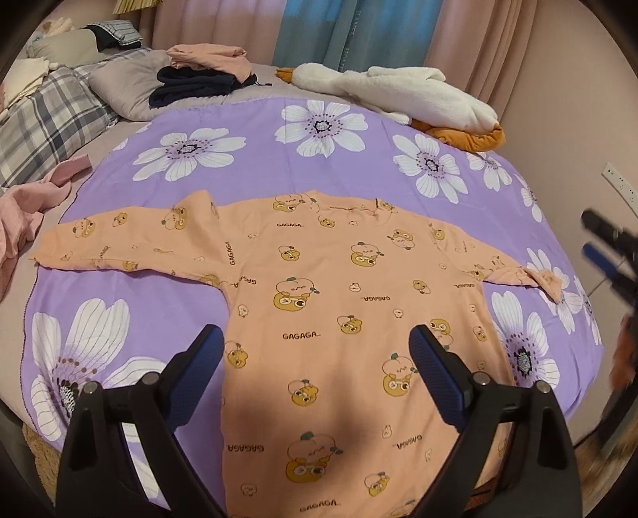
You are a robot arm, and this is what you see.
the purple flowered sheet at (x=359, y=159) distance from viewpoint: 19.7 inches
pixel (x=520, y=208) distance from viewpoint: 24.2 inches
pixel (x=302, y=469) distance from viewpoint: 5.5 inches
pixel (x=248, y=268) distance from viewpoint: 10.3 inches
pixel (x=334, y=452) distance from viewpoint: 6.0 inches
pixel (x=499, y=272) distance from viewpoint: 13.6 inches
